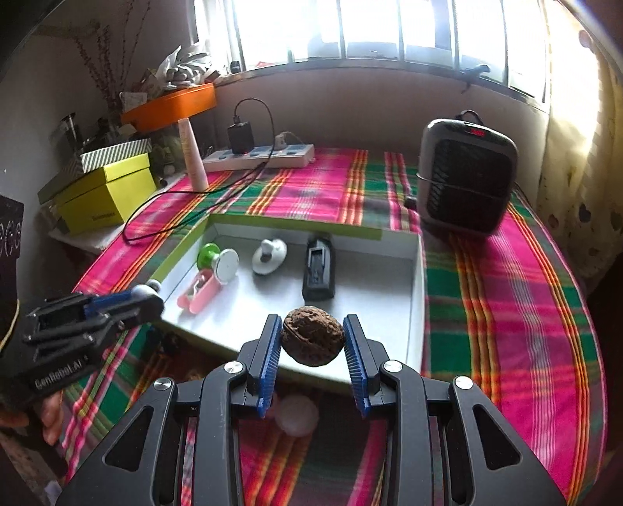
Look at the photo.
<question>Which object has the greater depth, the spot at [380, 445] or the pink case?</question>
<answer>My answer is the pink case.</answer>
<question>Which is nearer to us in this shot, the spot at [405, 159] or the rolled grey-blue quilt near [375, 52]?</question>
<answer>This image doesn't seem to have a rolled grey-blue quilt in it.</answer>
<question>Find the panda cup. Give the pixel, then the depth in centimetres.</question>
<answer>There isn't a panda cup in this view.</answer>
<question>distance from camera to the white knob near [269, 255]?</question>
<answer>Roughly 22.7 cm from the viewpoint.</answer>
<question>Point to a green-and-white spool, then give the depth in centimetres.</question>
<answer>[218, 260], 21.4 cm</answer>
